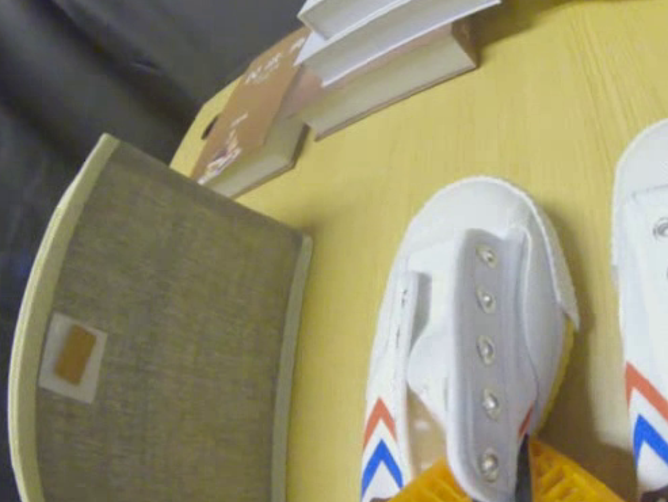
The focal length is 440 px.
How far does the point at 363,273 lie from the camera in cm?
29.4

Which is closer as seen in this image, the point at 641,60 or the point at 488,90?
the point at 641,60

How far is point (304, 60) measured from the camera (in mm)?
347

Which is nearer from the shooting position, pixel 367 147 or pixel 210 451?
pixel 210 451

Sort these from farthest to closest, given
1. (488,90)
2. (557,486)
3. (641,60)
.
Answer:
(488,90) → (641,60) → (557,486)

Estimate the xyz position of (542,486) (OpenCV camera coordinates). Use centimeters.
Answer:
(5.2, 7.6, 9.7)

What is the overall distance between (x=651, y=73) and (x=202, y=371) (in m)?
0.341

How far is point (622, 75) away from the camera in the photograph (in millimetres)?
212

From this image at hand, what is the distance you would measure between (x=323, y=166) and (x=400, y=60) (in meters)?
0.122

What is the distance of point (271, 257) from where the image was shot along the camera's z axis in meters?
0.319

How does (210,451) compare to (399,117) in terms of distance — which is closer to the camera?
(210,451)

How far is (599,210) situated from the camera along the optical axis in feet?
0.629

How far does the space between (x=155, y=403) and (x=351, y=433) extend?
0.119m

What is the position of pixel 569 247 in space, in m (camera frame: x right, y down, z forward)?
(0.114, -0.003, 0.195)

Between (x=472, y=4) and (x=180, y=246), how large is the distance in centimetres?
27.3

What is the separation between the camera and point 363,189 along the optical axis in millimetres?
332

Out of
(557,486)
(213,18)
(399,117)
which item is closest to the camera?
(557,486)

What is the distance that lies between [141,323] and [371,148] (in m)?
0.226

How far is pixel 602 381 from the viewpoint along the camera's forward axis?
0.509ft

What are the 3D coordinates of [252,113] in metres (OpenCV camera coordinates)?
(-0.103, -0.173, 0.480)

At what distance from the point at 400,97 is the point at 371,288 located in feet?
0.609

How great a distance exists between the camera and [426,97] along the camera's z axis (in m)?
0.330

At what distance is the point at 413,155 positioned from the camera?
31.0cm
